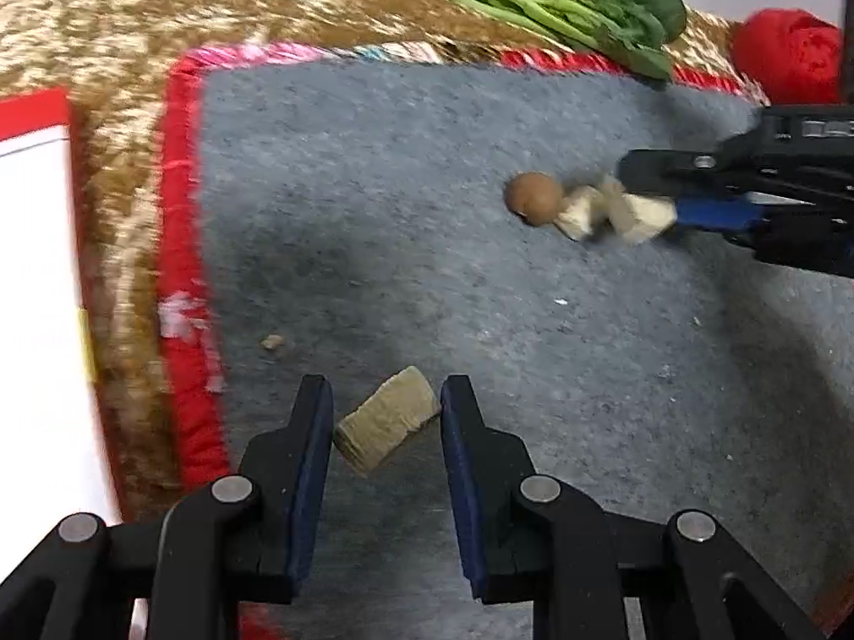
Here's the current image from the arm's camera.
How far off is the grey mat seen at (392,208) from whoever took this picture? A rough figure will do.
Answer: 217 millimetres
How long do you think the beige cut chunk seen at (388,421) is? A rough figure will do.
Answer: 26 millimetres
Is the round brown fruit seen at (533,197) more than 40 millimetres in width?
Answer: no
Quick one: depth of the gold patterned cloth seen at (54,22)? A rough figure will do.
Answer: 234 millimetres
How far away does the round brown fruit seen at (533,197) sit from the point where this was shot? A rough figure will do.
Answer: 228 millimetres
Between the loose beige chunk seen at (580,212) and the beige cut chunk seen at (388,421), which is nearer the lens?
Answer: the beige cut chunk
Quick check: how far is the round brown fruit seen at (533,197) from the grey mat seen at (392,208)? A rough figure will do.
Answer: 65 millimetres
